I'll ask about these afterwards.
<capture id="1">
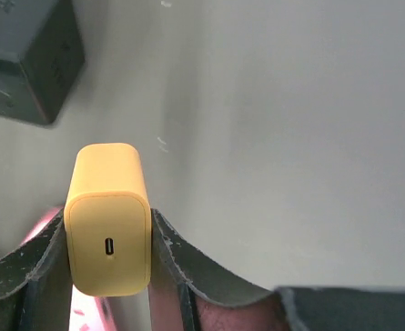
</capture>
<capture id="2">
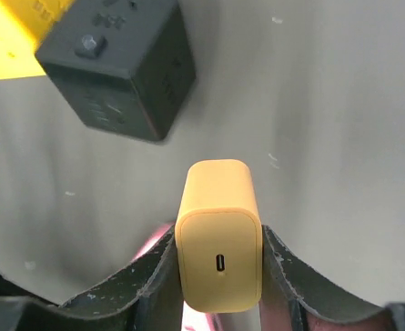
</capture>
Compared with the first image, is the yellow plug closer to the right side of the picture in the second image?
yes
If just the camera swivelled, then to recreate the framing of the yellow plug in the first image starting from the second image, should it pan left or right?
right
